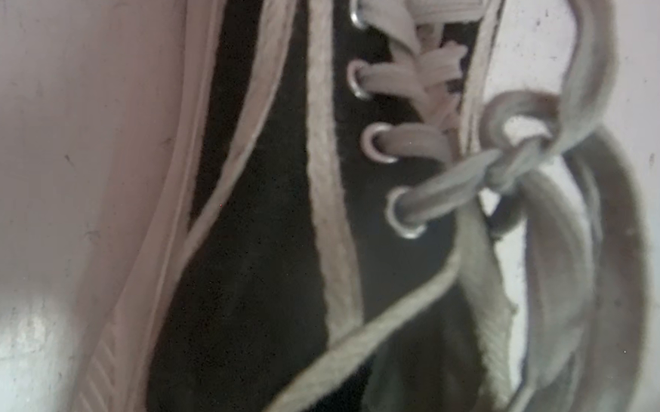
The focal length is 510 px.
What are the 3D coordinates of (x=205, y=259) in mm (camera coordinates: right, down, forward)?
(-24, 10, 95)

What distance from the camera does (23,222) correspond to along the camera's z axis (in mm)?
112

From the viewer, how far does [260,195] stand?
0.095 metres

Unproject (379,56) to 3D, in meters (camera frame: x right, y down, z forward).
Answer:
(0.009, -0.028, 0.106)

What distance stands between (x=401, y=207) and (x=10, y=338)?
0.101 m

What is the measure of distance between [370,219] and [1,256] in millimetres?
89

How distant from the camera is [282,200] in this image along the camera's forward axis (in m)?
0.094

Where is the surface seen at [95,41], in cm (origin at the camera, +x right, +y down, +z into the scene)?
(-5.8, -3.8, 11.5)

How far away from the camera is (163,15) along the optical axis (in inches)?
4.89

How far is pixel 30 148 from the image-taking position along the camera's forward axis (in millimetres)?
110

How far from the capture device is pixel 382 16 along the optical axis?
10.6 cm

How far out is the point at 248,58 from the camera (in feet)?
0.318

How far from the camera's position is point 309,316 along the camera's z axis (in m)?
0.090

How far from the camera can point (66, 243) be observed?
121 millimetres
